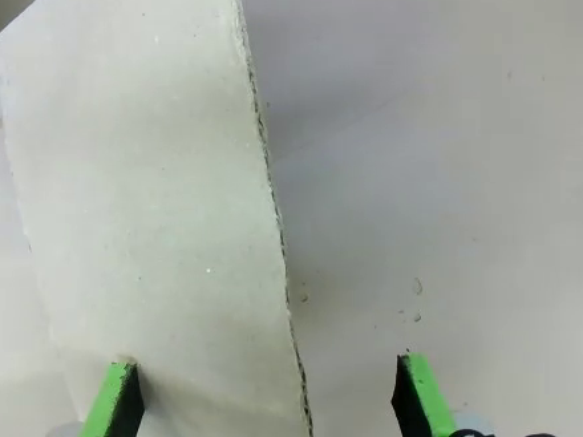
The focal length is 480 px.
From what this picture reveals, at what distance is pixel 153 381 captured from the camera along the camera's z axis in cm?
14.5

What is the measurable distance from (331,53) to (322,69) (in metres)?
0.01

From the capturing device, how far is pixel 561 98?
12.37 inches

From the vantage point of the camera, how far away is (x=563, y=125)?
1.039ft

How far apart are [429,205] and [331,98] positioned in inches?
3.65

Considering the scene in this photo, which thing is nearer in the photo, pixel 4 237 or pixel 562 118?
pixel 4 237

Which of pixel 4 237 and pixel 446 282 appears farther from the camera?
pixel 446 282

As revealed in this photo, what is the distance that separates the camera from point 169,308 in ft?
0.43

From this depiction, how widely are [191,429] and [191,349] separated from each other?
0.03 m

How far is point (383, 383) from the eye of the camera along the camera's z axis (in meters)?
0.32

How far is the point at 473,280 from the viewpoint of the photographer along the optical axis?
317 millimetres

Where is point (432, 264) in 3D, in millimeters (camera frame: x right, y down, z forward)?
(94, 30, 310)

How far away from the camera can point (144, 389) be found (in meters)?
0.15

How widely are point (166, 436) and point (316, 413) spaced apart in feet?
0.59

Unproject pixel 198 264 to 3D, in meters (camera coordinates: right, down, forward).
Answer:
(-0.024, 0.012, 0.120)

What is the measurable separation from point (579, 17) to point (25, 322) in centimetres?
45.9

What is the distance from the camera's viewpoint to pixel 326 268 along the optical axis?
0.30 m

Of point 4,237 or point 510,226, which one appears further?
point 510,226

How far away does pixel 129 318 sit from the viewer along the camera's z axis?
14.4 cm

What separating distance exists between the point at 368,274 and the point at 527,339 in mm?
148

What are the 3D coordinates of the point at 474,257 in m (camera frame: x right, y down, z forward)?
(0.126, 0.025, 0.315)
